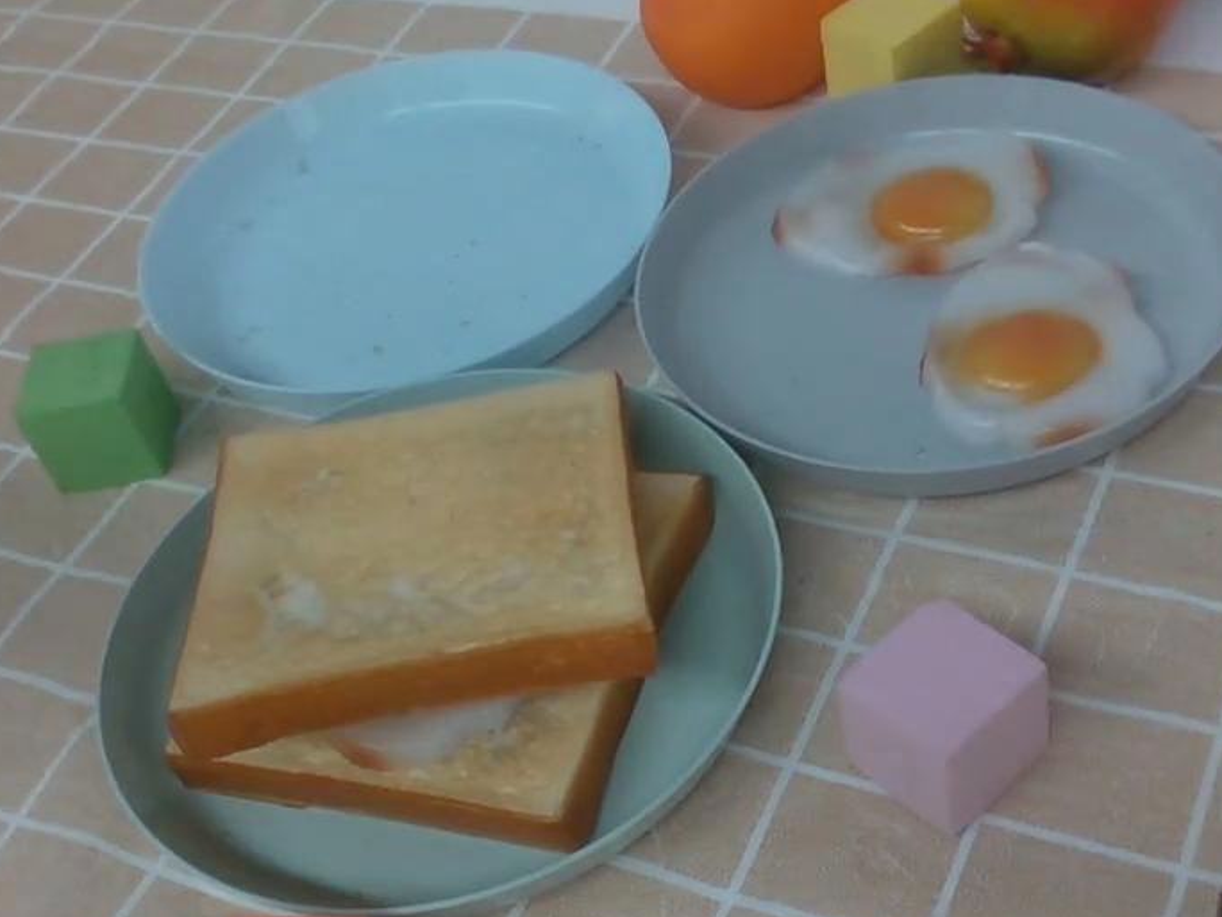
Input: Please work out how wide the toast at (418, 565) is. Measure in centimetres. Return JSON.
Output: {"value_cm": 11.4}
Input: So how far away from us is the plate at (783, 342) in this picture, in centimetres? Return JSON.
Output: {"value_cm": 50.5}
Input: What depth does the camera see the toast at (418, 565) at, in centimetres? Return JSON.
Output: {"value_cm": 40.9}
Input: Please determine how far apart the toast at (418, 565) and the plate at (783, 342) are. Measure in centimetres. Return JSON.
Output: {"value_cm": 15.5}
